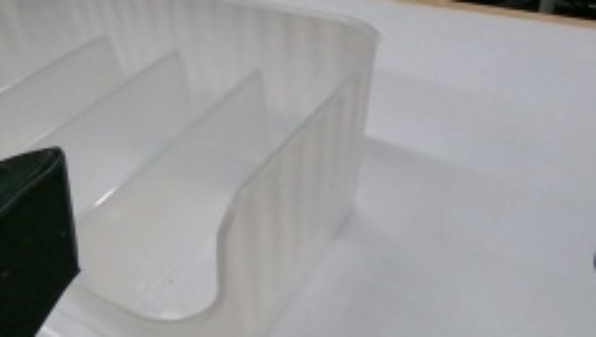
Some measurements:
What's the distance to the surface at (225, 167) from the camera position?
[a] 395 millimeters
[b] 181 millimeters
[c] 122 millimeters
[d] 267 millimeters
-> d
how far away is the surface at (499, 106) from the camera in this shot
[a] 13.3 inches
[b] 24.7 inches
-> a
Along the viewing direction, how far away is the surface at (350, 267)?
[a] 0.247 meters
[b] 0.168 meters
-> a
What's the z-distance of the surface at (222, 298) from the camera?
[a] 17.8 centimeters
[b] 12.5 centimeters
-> a
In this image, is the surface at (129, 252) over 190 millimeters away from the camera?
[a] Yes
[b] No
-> a
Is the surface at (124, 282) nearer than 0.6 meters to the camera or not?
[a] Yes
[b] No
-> a
